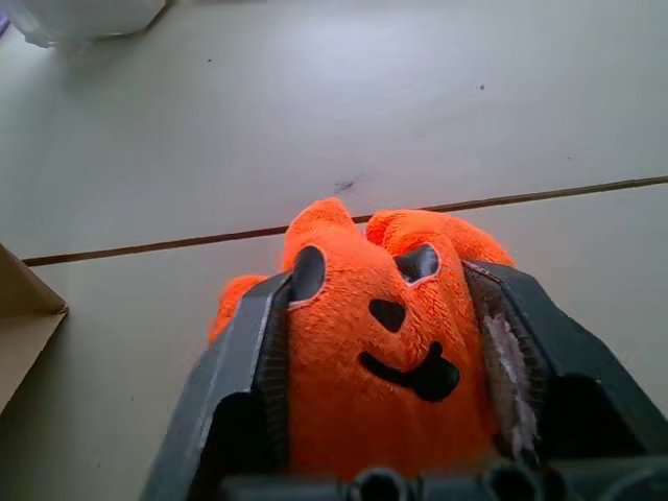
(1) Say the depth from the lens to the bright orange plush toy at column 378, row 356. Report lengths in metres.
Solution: Close to 0.081 metres.
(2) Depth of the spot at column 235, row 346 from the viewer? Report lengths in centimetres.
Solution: The depth is 7.4 centimetres.
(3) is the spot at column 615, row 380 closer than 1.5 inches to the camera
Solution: no
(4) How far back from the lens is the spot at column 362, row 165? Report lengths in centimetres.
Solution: That's 15.0 centimetres.
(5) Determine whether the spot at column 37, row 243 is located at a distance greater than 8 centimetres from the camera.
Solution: yes
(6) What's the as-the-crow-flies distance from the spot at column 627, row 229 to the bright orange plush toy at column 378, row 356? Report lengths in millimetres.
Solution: roughly 90 millimetres
